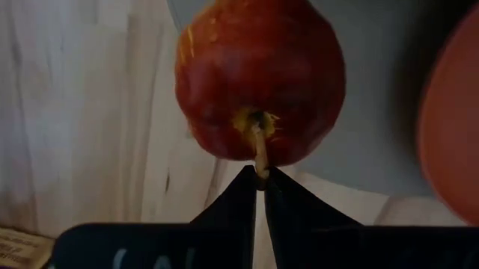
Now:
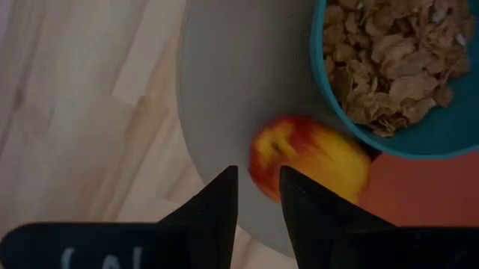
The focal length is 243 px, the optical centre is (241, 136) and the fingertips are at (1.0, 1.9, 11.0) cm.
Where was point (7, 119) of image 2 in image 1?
[14, 77]
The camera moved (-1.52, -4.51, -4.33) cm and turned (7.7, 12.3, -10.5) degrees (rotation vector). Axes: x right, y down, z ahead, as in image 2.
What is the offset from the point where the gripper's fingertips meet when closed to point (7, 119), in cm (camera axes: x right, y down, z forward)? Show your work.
Same point in image 1: (14, 77)
Lens distortion: small
With the camera's turn undone = (14, 77) rotated by (-7.7, -12.3, 10.5) degrees = (-79, 45)
Parallax in x = -79 - 7 = -86 px
Pixels from centre = -79 - 241 = -320 px
Depth = (focal length * move right - pixels from centre * move ahead) / parallax = (243 * (-1.52) - (-320) * (-4.33)) / (-86) = (-369.36 - 1385.6) / (-86) = -1754.96 / (-86) = 20.4 cm
Right of the camera: about -19.9 cm
Down from the camera: about -1.5 cm
Offset = (right, down, depth) - fingertips = (-19.9, -1.5, 20.4) - (1.0, 1.9, 11.0) = (-20.9, -3.4, 9.4) cm
Between the fingers? no
